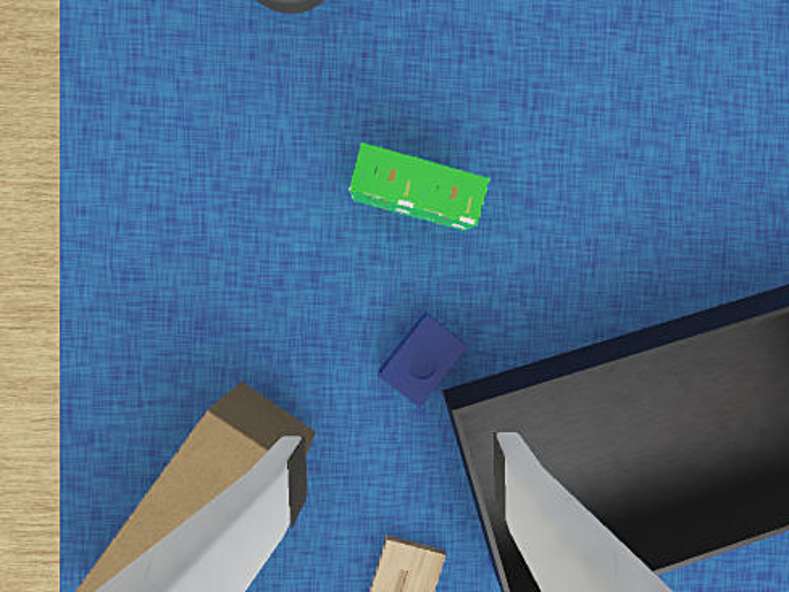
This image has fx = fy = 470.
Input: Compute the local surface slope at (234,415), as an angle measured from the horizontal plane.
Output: about 90 degrees
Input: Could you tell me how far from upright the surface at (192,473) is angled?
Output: about 90 degrees
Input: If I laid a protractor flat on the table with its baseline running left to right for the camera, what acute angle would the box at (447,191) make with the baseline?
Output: about 15 degrees
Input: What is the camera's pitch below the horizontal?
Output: about 86 degrees
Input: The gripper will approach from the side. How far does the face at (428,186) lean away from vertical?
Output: about 90 degrees
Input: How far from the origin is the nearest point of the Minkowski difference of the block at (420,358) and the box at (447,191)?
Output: about 83 mm
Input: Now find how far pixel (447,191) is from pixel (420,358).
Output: about 153 mm
